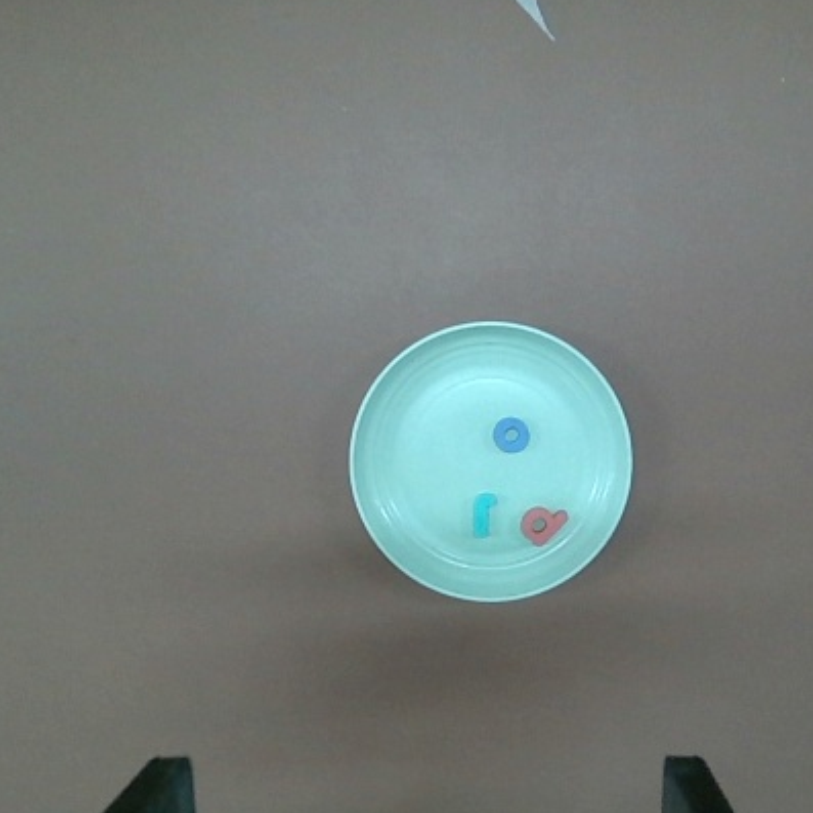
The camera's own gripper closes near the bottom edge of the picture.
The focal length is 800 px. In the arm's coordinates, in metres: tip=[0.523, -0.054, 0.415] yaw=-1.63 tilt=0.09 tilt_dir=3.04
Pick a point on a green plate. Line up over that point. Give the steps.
Green plate: at (490, 463)
Going straight down, the gripper lands at: (469, 455)
Offset right in the image ≈ 0.014 m
Offset up in the image ≈ -0.006 m
Image right, in the arm's axes = (cos(yaw), sin(yaw)) = (cos(-1.63), sin(-1.63)) = (-0.059, -0.998)
Image up, in the arm's axes = (-sin(yaw), cos(yaw)) = (0.998, -0.059)
Move = offset right · image right + offset up · image up = 0.014 · (-0.059, -0.998) + (-0.006) · (0.998, -0.059) = (-0.007, -0.014) m
Target = tip + move = (0.523, -0.054) + (-0.007, -0.014) = (0.516, -0.068) m
Length of the move = √((-0.007)² + (-0.014)²) = 0.016 m
Already lined up (within 0.02 m)? 0.016 < 0.02, so yes
